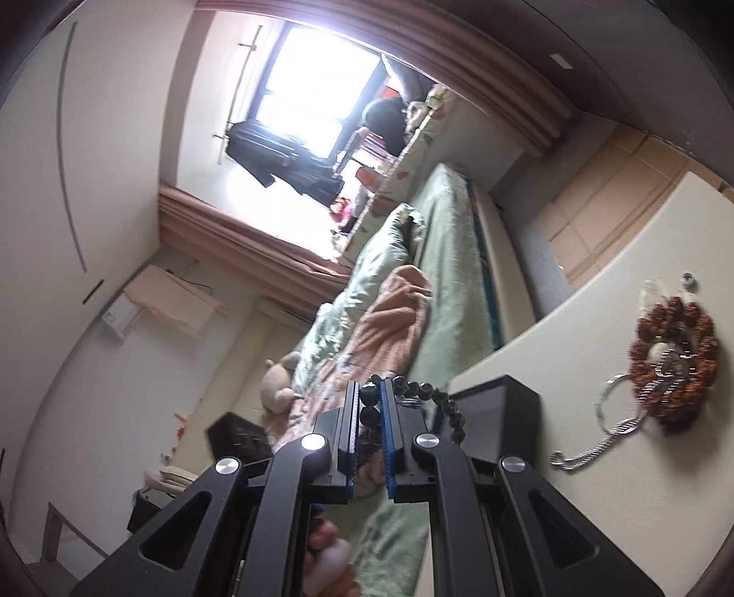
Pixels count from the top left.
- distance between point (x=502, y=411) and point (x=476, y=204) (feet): 4
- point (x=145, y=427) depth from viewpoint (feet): 6
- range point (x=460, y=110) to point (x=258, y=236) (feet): 6
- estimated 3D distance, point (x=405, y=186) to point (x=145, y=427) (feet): 9
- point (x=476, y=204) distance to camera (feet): 4
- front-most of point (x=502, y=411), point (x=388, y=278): point (x=502, y=411)
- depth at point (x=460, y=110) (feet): 4
